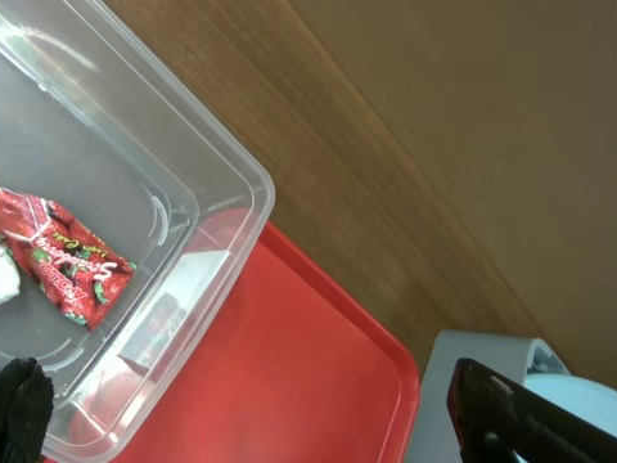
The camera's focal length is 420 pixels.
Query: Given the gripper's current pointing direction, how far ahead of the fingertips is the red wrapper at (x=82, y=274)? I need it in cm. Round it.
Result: 16
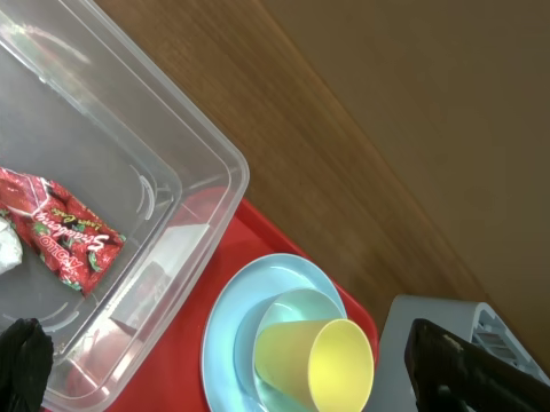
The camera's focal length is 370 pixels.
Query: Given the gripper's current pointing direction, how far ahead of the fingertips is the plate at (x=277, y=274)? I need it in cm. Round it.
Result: 24
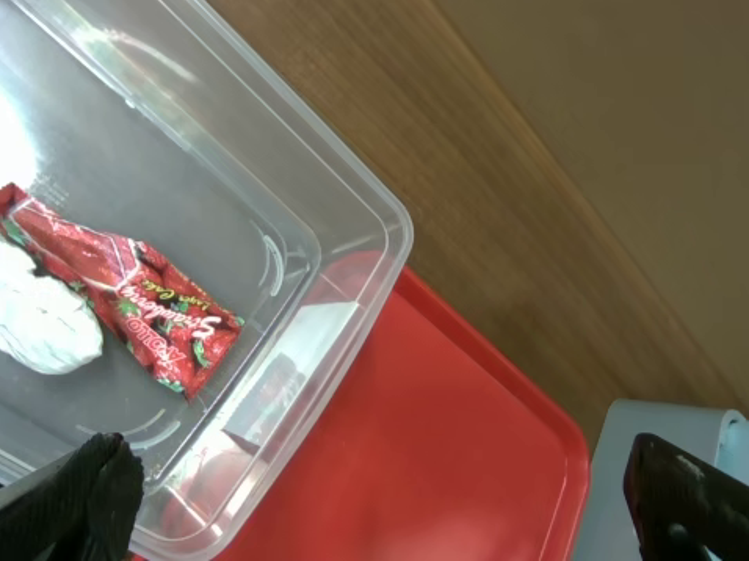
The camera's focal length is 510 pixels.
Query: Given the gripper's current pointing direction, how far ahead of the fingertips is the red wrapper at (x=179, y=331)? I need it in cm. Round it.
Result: 16
